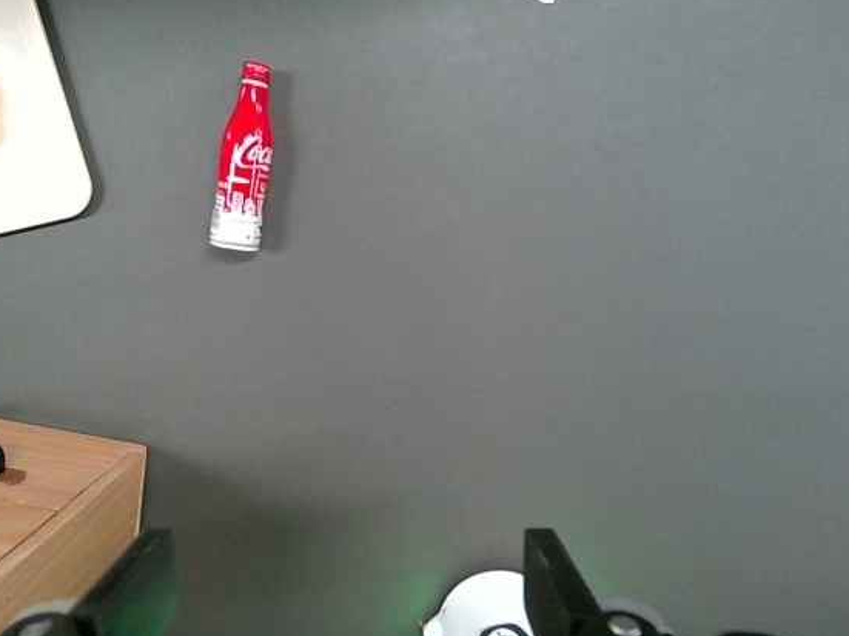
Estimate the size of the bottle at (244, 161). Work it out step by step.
Actual size: about 18.7 cm
Edges: (233, 248), (258, 61)
Size in the image = sqrt((258 - 233)^2 + (248 - 61)^2) = 189 px
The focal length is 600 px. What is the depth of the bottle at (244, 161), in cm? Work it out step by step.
Distance from the camera = focal length * actual size / size in the image = 600 * 18.7 / 189 = 59.4 cm
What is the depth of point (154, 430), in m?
0.69
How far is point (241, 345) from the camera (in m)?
0.67
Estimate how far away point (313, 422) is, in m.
0.69
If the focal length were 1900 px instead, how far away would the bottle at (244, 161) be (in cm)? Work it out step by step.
Distance from the camera = focal length * actual size / size in the image = 1900 * 18.7 / 189 = 188.0 cm
